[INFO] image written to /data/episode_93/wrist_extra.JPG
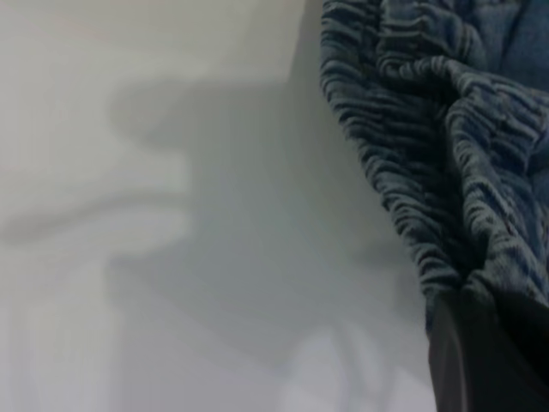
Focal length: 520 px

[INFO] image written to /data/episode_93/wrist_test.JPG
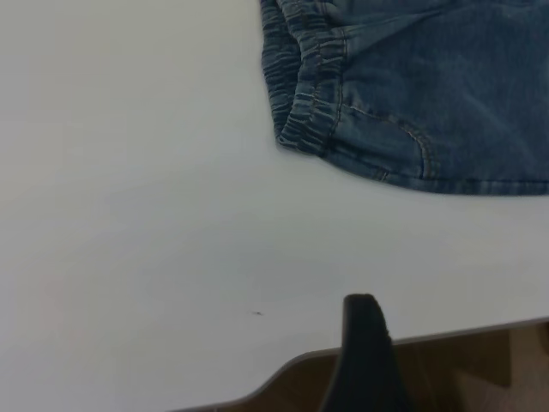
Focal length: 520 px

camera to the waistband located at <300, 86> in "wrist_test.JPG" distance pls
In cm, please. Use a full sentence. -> The picture puts the waistband located at <300, 86> in "wrist_test.JPG" at a depth of 49.2 centimetres.
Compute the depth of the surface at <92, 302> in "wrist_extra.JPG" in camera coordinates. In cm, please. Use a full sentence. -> Measured from the camera, the surface at <92, 302> in "wrist_extra.JPG" is 21.7 centimetres away.
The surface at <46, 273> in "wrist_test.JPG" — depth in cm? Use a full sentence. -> The distance from the camera to the surface at <46, 273> in "wrist_test.JPG" is 42.2 centimetres.
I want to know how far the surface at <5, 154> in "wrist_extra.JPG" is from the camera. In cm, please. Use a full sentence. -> In camera coordinates, the surface at <5, 154> in "wrist_extra.JPG" has a depth of 20.9 centimetres.
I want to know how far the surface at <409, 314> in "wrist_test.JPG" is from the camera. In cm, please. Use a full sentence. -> The range from the camera to the surface at <409, 314> in "wrist_test.JPG" is 40.4 centimetres.
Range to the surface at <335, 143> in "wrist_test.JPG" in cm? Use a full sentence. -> Judging by eye, the surface at <335, 143> in "wrist_test.JPG" is 47.6 centimetres from the camera.
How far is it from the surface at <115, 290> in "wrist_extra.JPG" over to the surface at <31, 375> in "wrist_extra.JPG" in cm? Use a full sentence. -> The vector from the surface at <115, 290> in "wrist_extra.JPG" to the surface at <31, 375> in "wrist_extra.JPG" has a length of 4.6 centimetres.
